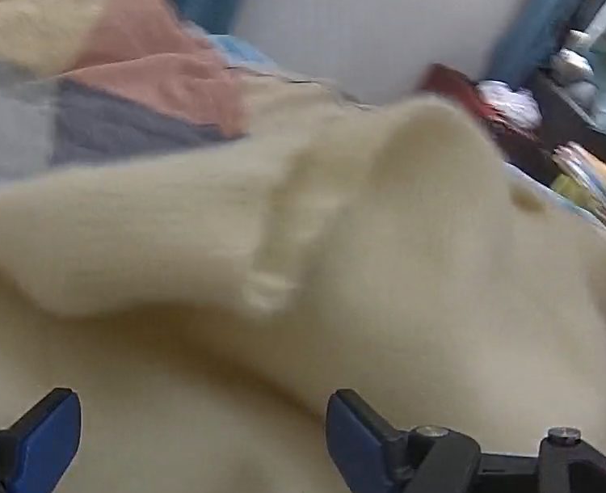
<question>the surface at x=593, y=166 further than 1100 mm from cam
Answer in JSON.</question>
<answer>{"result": true}</answer>
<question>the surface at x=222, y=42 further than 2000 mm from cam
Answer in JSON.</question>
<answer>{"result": false}</answer>
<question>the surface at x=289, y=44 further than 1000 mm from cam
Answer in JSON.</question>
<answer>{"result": true}</answer>
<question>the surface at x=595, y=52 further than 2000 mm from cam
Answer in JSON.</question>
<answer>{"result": false}</answer>
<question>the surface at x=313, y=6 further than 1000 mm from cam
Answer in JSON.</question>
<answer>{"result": true}</answer>
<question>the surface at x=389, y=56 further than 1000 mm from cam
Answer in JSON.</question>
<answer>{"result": true}</answer>
